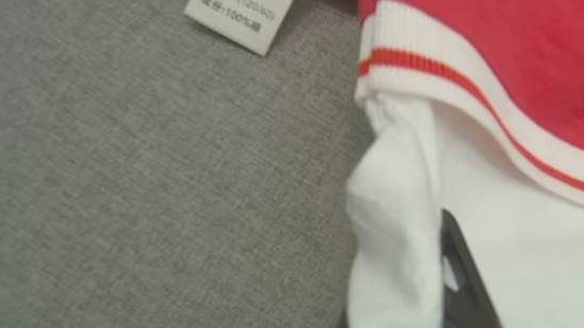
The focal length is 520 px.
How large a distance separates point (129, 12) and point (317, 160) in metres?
0.075

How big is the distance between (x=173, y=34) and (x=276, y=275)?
0.079m

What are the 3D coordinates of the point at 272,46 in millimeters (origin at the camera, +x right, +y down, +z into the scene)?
(-5, -35, 161)

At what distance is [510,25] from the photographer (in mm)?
118

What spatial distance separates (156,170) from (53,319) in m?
0.044

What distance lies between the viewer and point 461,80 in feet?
0.326

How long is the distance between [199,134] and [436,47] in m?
0.076

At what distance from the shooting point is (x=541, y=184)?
11.7 centimetres

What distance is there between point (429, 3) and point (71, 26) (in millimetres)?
114

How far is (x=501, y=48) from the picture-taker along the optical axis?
0.379 ft

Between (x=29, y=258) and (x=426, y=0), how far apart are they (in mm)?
118

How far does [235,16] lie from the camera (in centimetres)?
15.8

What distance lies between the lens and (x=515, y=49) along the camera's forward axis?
0.387 feet

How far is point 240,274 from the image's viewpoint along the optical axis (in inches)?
5.41

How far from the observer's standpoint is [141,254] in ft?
0.470

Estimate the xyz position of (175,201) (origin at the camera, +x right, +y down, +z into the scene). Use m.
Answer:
(-0.030, 0.010, 0.146)

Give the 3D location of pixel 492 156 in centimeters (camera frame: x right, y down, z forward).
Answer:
(4.7, -0.2, 11.8)

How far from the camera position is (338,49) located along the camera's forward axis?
0.158 meters
